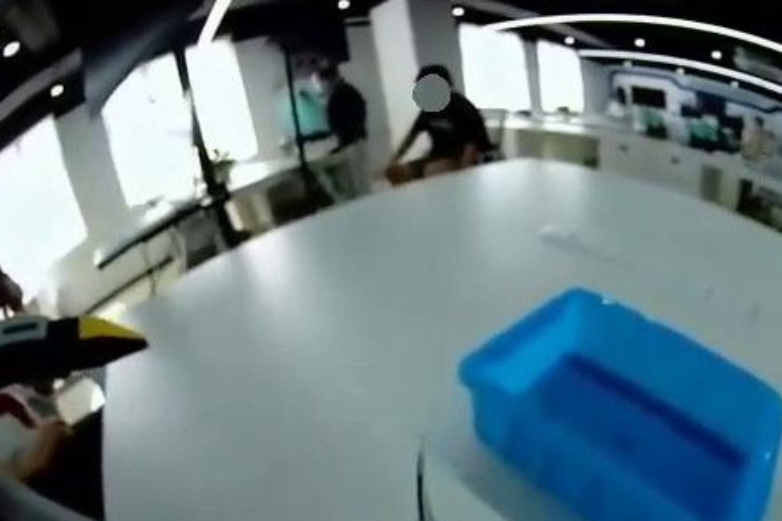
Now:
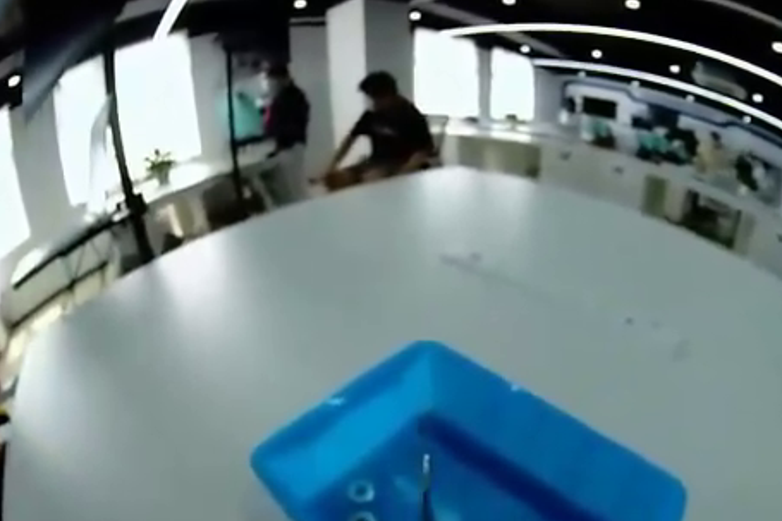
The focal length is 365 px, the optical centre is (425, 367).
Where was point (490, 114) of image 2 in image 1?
[542, 107]
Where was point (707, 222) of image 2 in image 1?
[761, 211]
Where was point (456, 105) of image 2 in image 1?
[507, 99]
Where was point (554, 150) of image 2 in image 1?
[612, 142]
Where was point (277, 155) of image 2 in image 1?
[341, 151]
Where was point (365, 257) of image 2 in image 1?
[473, 235]
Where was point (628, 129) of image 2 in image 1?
[678, 118]
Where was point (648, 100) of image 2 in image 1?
[695, 88]
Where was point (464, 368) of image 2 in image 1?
[610, 311]
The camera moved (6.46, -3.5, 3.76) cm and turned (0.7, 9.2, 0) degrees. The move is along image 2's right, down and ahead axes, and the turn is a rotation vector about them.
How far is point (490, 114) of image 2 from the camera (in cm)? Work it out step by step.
Same point in image 1: (542, 107)
Lens distortion: too large to triangulate
Depth by eye ≈ 457.3 cm
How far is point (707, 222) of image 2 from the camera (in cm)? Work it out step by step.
Same point in image 1: (761, 211)
Lens distortion: too large to triangulate
Depth by eye ≈ 295.0 cm
